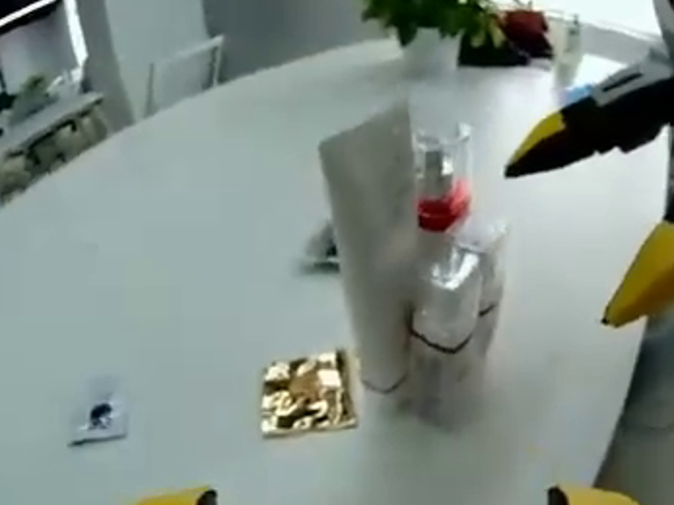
> Camera-wise, the spot at column 129, row 84 or the spot at column 601, row 356, which is closer?
[a] the spot at column 601, row 356
[b] the spot at column 129, row 84
a
> Looking at this photo, what's the depth of the spot at column 360, row 251?
[a] 1.6 inches
[b] 3.3 inches
[c] 6.6 inches
c
> What's the camera depth reading for the spot at column 105, row 171?
[a] 8.7 inches
[b] 4.8 inches
[c] 28.7 inches
[d] 15.8 inches
c
> How far is the spot at column 626, row 373 from where the picture was taken?
[a] 13.6 inches
[b] 9.5 inches
b
> What's the depth to the spot at column 218, row 113?
[a] 34.7 inches
[b] 58.6 inches
[c] 20.6 inches
a
> What depth would a depth sensor at the camera report for the spot at column 32, row 243?
[a] 21.5 inches
[b] 9.9 inches
a
> Estimate the distance that separates the spot at column 626, row 373 and the spot at column 32, row 243.
[a] 50.3 inches
[b] 31.2 inches
b
